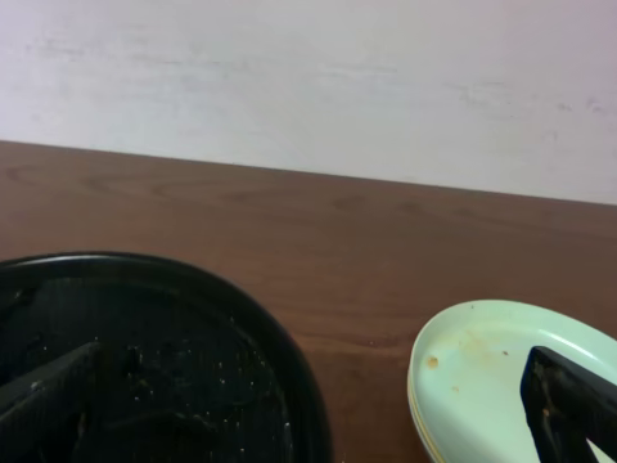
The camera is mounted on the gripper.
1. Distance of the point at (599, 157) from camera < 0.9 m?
Yes
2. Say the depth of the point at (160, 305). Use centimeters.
Roughly 34.7 cm.
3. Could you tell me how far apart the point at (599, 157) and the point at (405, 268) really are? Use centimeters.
It's about 36.8 cm.
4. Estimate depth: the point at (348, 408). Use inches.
The depth is 11.1 in.
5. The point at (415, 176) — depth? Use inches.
Approximately 24.1 in.
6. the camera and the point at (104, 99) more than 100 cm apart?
No
